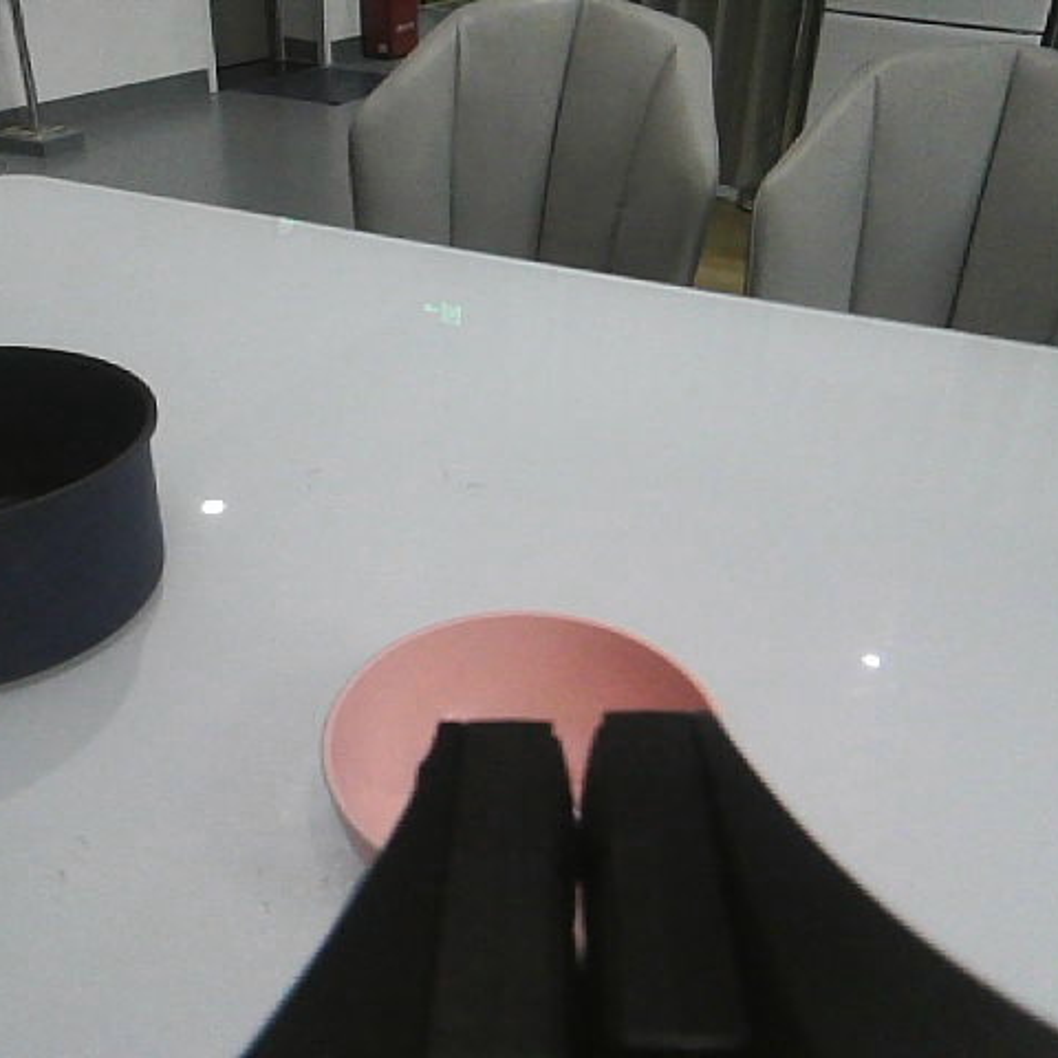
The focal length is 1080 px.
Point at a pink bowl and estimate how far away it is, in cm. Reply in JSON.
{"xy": [492, 666], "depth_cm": 42.5}
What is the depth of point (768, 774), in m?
0.438
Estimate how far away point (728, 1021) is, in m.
0.077
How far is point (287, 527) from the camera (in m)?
0.573
